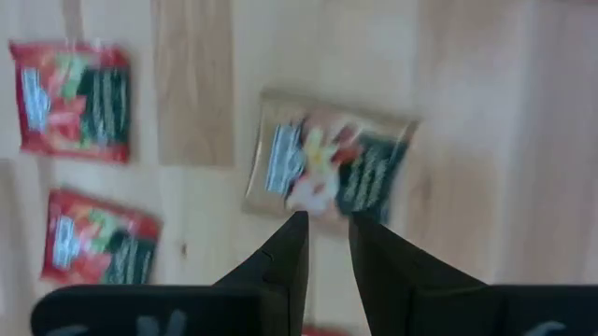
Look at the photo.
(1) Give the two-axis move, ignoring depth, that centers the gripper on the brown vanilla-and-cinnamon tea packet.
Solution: Right: 0.4 cm and up: 1.2 cm.
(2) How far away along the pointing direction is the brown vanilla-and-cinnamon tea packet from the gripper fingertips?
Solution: 4.7 cm.
